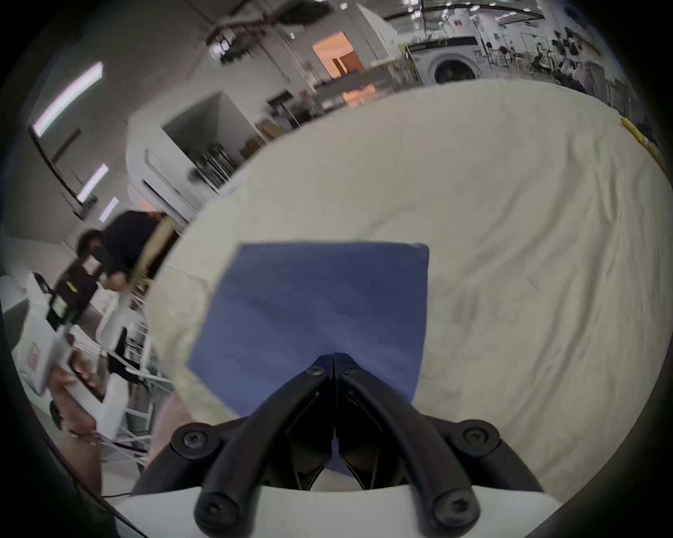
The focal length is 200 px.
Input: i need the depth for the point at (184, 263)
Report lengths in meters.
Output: 0.488 meters.
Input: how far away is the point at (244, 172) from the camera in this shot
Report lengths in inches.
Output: 30.2 inches.
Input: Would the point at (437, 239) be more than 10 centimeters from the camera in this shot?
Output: Yes.
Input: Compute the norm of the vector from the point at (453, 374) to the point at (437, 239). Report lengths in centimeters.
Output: 10.7 centimeters.
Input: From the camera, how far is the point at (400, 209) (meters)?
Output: 0.194 meters.
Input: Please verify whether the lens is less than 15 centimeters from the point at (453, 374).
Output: Yes.
